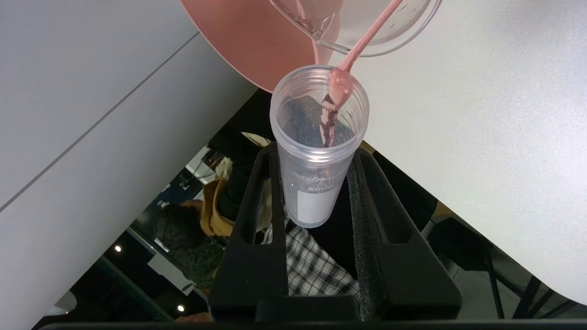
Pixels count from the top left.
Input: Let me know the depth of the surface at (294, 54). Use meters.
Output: 0.270
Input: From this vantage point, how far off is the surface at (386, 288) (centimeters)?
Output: 6.7
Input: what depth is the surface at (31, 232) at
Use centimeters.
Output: 39.9
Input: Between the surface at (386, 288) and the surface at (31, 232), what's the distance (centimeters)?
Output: 50.5
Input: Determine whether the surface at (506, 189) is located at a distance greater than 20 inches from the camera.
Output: no
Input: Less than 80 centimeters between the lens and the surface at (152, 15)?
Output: yes
